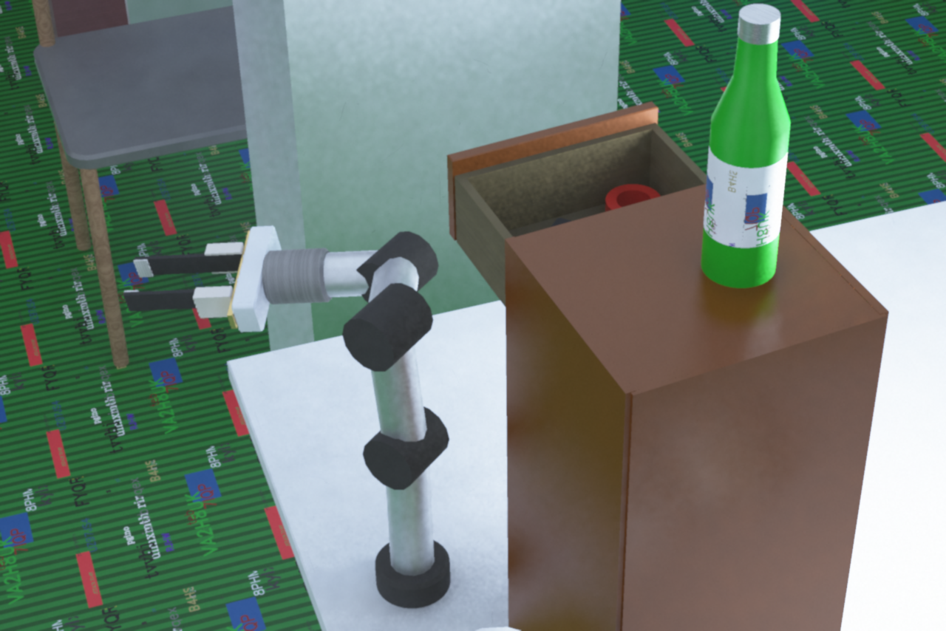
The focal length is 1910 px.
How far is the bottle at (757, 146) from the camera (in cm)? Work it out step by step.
Actual span ≈ 5.9 cm
Opposite edges: (709, 142), (787, 149)
Apparent span = sqrt((787 - 709)^2 + (149 - 142)^2) = 78 px
Depth = focal length * actual span / apparent span = 1910 * 5.9 / 78 = 144.5 cm
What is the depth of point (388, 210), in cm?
280.4
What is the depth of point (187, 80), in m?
3.366
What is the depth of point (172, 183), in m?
3.927
